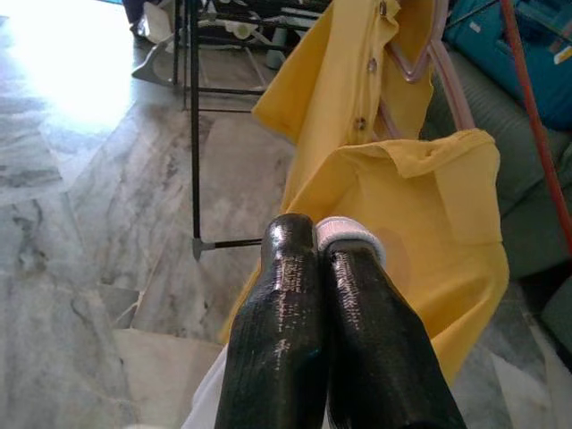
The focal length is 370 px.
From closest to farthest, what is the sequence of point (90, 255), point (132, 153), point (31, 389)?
point (31, 389) → point (90, 255) → point (132, 153)

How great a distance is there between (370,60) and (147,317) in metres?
0.75

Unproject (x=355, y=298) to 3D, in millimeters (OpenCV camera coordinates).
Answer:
(12, 15, 65)

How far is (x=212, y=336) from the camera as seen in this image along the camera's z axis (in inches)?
32.91

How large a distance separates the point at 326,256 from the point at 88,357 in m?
0.84

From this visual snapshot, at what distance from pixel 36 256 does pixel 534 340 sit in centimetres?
137.8

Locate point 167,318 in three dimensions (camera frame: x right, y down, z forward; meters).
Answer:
(-0.283, 0.244, 0.837)

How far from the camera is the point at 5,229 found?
0.89m

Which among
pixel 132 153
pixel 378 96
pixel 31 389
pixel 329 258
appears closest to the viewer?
pixel 329 258

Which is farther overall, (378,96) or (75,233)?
(75,233)

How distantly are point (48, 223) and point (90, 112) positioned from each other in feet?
1.66

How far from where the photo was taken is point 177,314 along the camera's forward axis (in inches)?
33.40

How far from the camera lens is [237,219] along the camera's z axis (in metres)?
1.10

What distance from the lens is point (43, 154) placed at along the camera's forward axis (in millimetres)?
1074

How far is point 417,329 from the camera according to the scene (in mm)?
61

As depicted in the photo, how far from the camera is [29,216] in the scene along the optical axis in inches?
36.39

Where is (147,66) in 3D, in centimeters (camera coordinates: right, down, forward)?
(-54.6, -55.8, 138.1)

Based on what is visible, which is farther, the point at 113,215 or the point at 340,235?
the point at 113,215

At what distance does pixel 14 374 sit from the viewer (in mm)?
693

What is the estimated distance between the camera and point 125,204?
1024 mm

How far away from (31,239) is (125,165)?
343 mm

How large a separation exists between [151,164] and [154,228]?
10.36 inches

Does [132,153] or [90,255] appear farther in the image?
[132,153]
